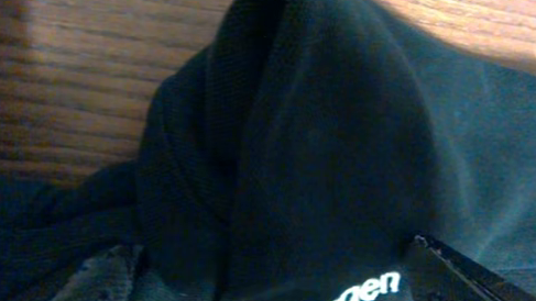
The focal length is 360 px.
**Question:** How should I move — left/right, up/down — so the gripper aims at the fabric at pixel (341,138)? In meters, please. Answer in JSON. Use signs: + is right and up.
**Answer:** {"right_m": 0.020, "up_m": 0.027}

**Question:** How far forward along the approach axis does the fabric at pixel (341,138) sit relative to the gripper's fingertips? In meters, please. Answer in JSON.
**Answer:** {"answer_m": 0.016}

